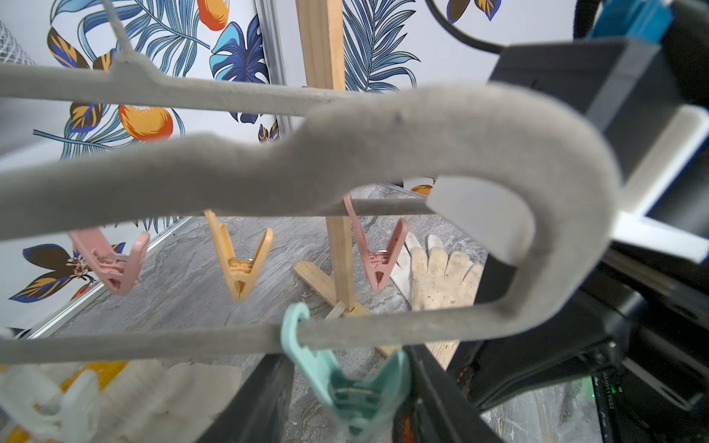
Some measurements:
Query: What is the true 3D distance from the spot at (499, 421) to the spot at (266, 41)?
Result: 786 mm
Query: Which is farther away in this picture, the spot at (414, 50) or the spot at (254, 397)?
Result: the spot at (414, 50)
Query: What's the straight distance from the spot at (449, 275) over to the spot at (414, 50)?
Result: 409 mm
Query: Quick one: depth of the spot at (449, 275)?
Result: 430 mm
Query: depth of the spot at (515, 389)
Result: 124 mm
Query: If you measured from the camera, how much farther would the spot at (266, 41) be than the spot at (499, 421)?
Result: 293 mm
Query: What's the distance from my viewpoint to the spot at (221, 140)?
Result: 49 mm
